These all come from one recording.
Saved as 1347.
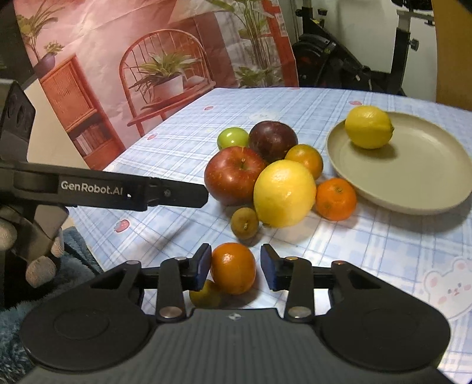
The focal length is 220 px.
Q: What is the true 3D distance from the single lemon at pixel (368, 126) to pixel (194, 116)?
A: About 42.7 cm
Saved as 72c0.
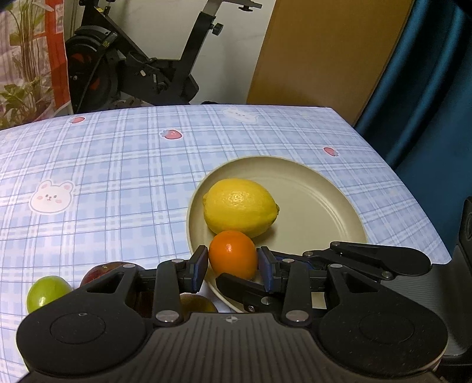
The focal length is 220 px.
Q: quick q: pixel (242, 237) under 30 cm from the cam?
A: Yes
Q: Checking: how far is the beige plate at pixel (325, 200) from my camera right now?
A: About 27.3 cm
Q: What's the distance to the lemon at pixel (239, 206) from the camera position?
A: About 18.4 cm
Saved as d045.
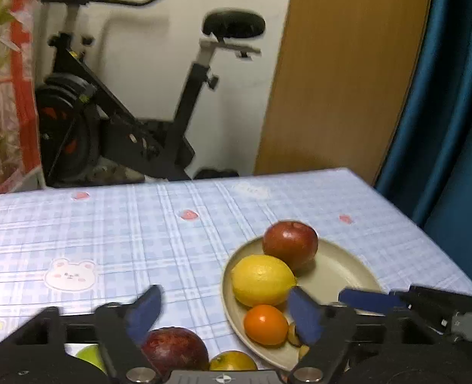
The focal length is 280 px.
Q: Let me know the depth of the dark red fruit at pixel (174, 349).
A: About 17.9 cm
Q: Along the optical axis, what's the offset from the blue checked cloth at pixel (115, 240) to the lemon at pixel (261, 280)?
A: About -7.2 cm
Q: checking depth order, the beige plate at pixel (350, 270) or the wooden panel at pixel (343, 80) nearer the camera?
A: The beige plate
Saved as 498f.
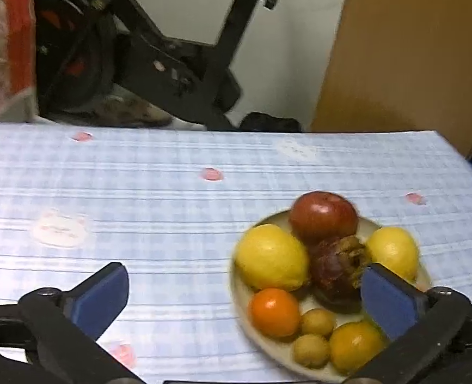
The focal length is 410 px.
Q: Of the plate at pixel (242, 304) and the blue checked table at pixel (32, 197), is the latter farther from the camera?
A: Yes
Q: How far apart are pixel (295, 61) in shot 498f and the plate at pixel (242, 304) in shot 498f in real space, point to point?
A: About 110.4 cm
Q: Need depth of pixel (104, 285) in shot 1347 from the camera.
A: About 7.2 cm
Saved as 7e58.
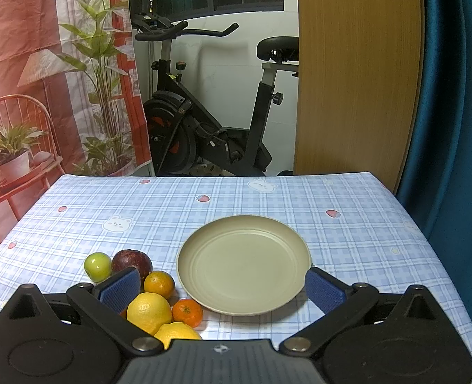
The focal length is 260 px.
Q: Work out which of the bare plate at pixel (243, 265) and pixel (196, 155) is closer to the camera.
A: The bare plate at pixel (243, 265)
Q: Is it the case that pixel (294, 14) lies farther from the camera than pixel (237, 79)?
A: No
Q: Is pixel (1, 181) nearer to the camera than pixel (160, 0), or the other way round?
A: Pixel (1, 181)
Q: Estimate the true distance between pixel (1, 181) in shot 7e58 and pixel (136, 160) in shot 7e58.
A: About 74.9 cm
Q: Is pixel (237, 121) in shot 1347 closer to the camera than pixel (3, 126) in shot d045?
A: Yes
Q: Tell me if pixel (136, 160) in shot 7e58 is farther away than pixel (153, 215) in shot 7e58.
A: Yes
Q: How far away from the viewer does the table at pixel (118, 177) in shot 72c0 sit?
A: About 23.0 cm
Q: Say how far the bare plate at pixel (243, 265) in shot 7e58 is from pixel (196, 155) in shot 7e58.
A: About 107.2 cm
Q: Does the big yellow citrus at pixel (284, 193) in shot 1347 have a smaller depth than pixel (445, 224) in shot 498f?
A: Yes
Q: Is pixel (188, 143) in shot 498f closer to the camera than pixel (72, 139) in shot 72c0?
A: No
